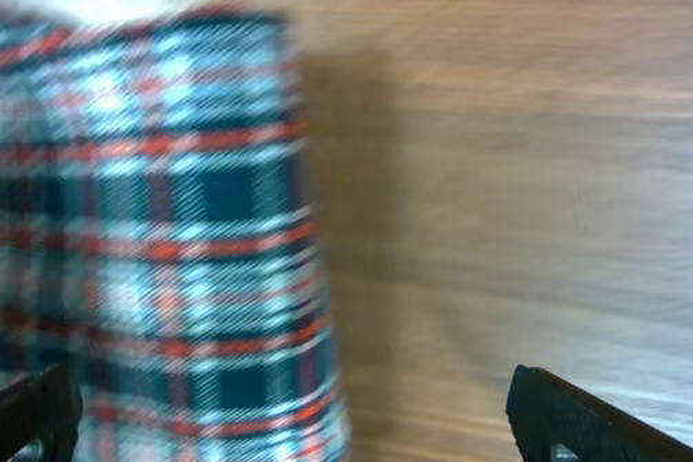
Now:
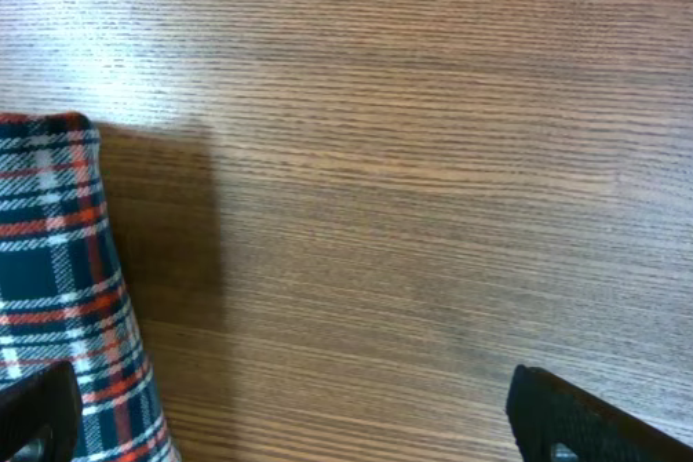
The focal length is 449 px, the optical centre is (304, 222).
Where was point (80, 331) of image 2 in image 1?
[278, 265]
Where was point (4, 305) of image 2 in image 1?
[197, 233]
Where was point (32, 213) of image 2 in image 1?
[236, 125]
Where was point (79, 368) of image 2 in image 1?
[274, 307]
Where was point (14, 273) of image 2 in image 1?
[212, 196]
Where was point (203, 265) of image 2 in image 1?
[368, 207]
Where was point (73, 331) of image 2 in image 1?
[270, 265]
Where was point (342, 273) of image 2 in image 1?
[533, 213]
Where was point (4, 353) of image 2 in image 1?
[191, 290]
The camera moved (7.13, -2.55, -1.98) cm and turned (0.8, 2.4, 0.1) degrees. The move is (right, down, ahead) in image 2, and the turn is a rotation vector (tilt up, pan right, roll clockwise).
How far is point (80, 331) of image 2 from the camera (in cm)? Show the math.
Same point in image 1: (278, 265)
Lens distortion: small
Corrected for the turn = (278, 265) rotated by (-0.8, -2.4, -0.1) degrees = (259, 272)
Shift in x = 259 - 80 = 179 px
Pixels from centre = 259 - 304 = -45 px
Depth = (focal length * move right - pixels from centre * move ahead) / shift = (449 * 7.13 - (-45) * (-1.98)) / 179 = (3201.37 - 89.1) / 179 = 3112.27 / 179 = 17.4 cm
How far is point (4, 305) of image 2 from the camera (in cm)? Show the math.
Same point in image 1: (197, 233)
Lens distortion: small
Corrected for the turn = (197, 233) rotated by (-0.8, -2.4, -0.1) degrees = (177, 240)
Shift in x = 177 - 4 = 173 px
Pixels from centre = 177 - 304 = -127 px
Depth = (focal length * move right - pixels from centre * move ahead) / shift = (449 * 7.13 - (-127) * (-1.98)) / 173 = (3201.37 - 251.46) / 173 = 2949.91 / 173 = 17.1 cm
